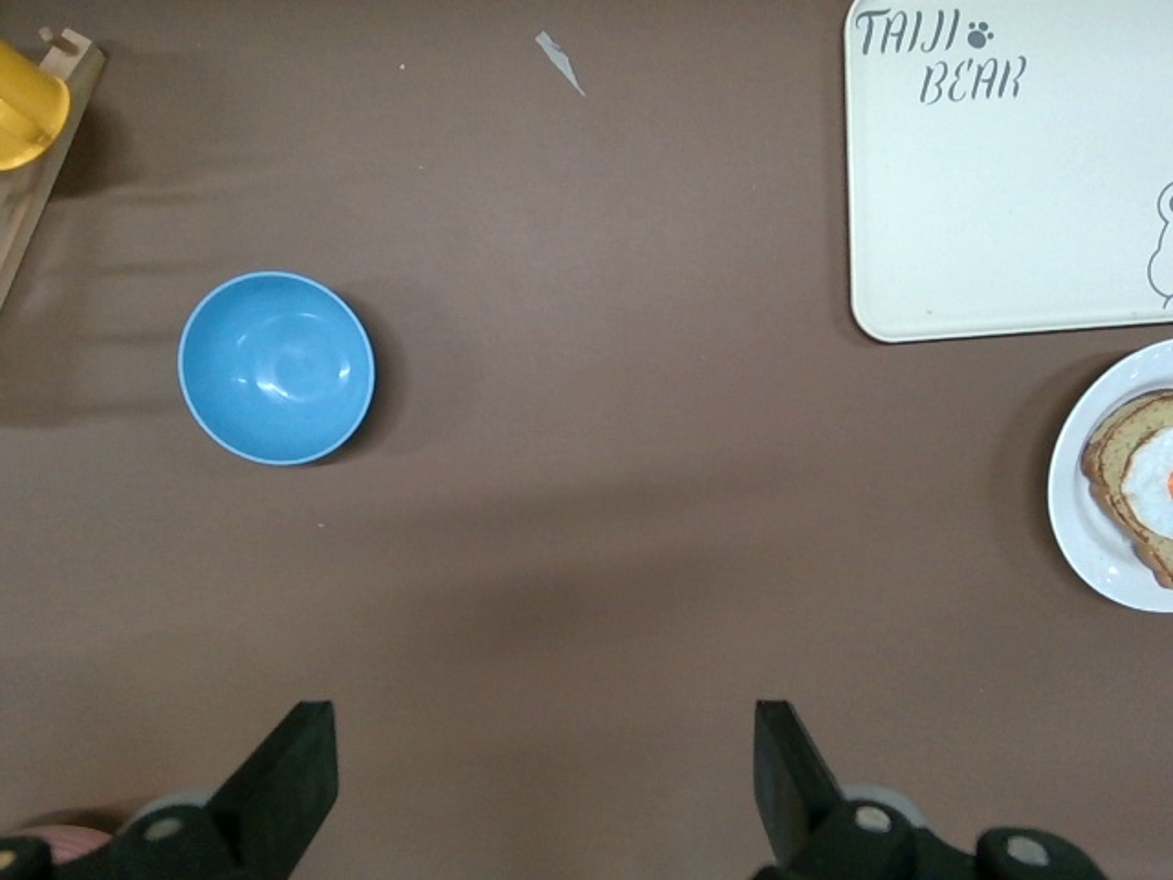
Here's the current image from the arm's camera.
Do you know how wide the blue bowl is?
Approximately 13.5 centimeters

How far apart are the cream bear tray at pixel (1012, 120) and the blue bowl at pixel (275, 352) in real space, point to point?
Approximately 59.0 centimeters

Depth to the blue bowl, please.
Approximately 53.4 centimeters

